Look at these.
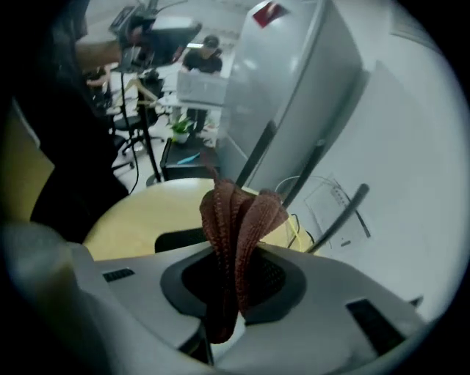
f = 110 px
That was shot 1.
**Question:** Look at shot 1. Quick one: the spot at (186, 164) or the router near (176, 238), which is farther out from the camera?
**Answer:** The spot at (186, 164)

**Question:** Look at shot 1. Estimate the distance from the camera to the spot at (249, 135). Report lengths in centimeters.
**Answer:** Approx. 48.3 centimeters

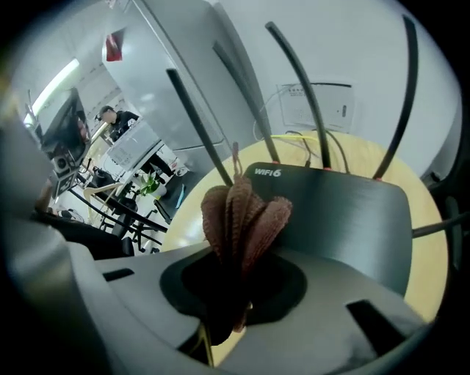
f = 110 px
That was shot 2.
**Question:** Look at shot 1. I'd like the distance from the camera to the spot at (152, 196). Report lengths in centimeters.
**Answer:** Approx. 22.8 centimeters

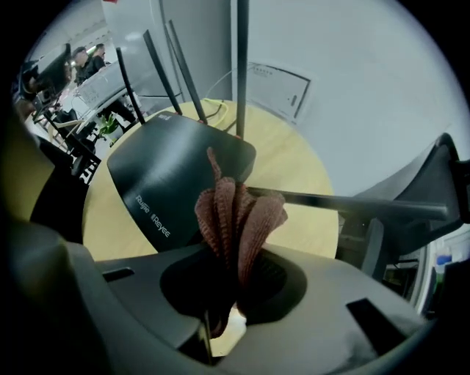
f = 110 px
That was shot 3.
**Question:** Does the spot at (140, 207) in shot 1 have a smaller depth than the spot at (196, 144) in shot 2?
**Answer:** Yes

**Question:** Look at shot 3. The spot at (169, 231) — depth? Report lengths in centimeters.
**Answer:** Approx. 11.0 centimeters

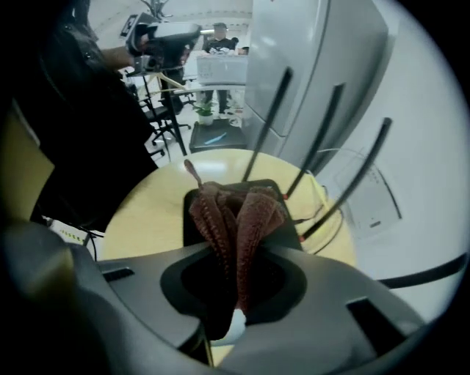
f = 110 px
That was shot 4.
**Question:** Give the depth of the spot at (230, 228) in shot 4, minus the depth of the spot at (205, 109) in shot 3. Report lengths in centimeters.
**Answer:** -19.9 centimeters

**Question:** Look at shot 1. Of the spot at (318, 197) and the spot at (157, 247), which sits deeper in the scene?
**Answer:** The spot at (318, 197)

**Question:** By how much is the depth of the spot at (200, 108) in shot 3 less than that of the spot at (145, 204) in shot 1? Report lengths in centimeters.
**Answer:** 3.8 centimeters

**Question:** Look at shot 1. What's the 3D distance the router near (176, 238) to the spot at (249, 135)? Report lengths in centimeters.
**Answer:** Approx. 48.2 centimeters

